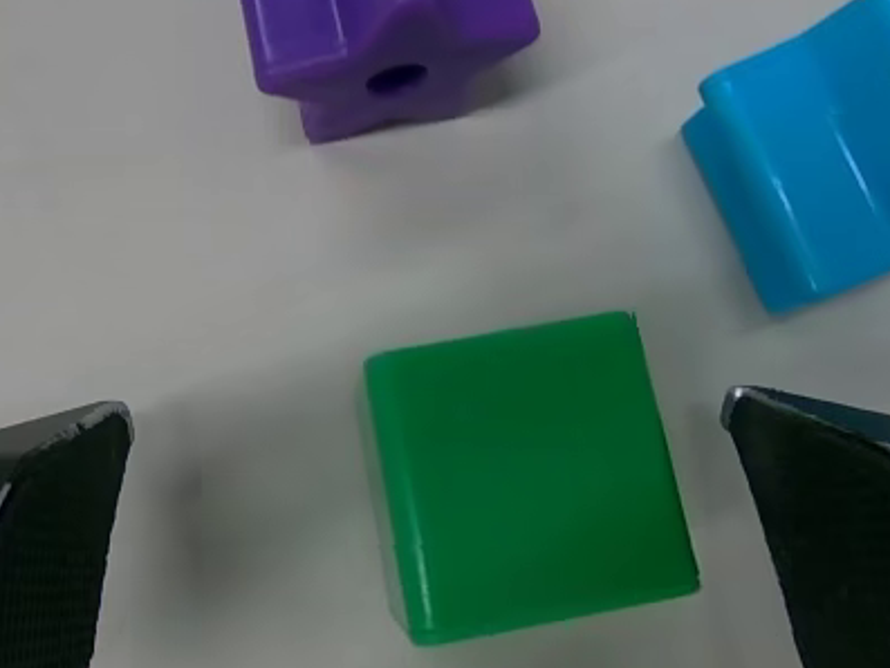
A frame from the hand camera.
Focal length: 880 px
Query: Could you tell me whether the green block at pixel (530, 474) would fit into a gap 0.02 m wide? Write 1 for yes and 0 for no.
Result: 0
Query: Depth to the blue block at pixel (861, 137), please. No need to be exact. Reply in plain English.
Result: Roughly 0.10 m.
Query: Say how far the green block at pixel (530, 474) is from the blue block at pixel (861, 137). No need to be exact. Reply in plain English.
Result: Somewhere around 0.06 m.
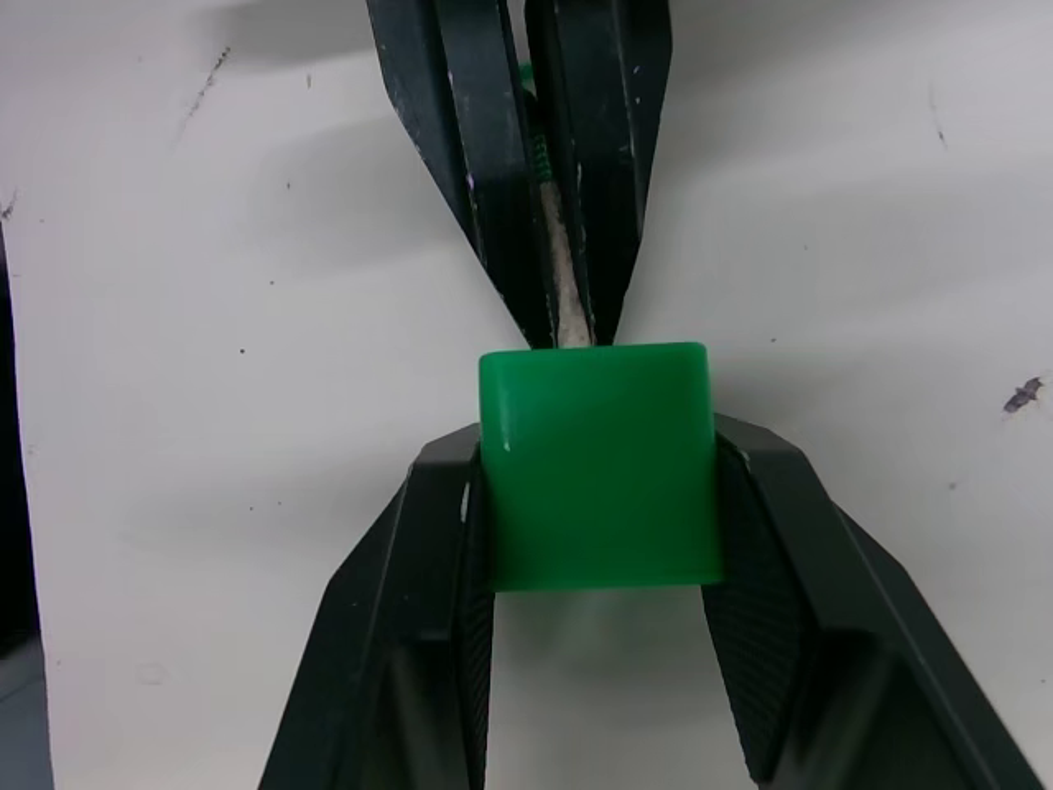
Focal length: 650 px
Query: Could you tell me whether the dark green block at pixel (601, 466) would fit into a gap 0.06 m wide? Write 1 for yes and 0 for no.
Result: 1
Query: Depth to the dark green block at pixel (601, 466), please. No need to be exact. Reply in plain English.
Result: Roughly 0.08 m.
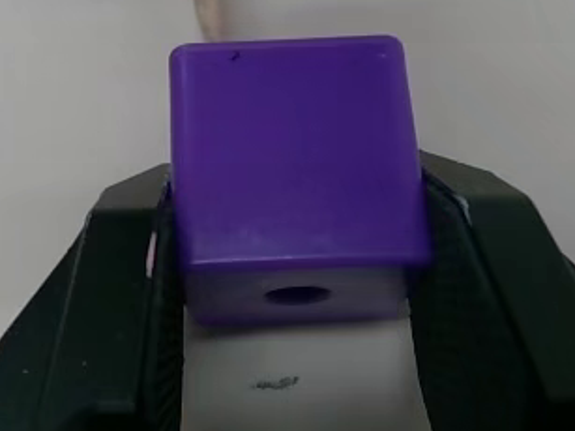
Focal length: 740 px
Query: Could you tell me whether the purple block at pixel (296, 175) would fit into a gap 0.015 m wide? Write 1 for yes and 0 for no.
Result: 0
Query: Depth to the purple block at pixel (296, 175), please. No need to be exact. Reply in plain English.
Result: Roughly 0.08 m.
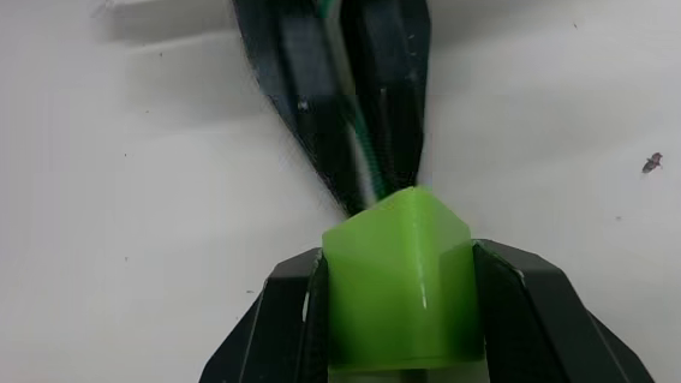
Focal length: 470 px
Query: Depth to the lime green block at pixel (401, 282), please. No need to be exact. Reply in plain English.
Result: Roughly 0.08 m.
